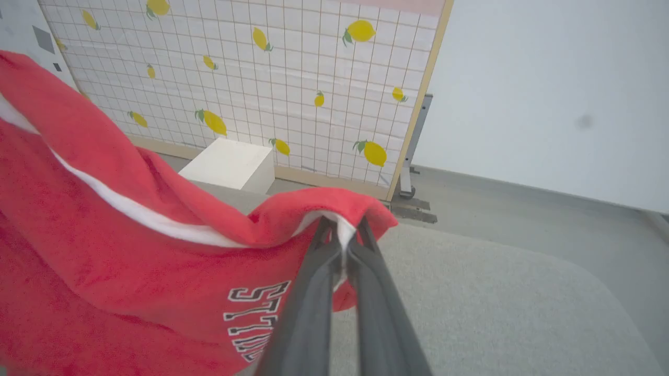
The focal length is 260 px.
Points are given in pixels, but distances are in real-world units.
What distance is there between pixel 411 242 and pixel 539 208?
3.124 ft

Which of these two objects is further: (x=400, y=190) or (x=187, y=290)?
(x=400, y=190)

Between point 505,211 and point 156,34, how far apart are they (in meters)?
1.38

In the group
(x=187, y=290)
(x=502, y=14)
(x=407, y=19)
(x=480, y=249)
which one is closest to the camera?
(x=187, y=290)

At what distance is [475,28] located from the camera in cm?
74.8

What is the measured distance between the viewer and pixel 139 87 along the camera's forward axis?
0.92m

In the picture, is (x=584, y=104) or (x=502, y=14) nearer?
(x=502, y=14)

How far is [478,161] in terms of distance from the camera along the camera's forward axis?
101.0 centimetres

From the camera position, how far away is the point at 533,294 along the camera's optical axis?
0.34 metres

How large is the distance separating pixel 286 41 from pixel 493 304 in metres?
0.77

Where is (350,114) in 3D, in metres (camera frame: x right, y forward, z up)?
(0.056, 0.811, 0.232)

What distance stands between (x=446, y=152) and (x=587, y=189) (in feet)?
1.90

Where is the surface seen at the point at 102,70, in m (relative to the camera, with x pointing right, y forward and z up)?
(-0.842, 0.907, 0.431)

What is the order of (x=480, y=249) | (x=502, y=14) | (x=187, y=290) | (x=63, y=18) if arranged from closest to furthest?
(x=187, y=290), (x=480, y=249), (x=502, y=14), (x=63, y=18)

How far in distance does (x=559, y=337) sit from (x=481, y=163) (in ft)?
2.71

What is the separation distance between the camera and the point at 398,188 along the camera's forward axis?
1.00 meters

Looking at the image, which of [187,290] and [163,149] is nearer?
[187,290]

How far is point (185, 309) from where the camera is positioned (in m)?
0.14

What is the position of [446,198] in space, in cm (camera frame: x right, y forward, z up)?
(46.1, 104.0, -4.3)

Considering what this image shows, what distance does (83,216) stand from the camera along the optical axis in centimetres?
13.2

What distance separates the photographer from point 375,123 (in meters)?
0.81

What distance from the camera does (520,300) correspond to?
0.33 m

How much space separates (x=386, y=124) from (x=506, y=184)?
62.2cm
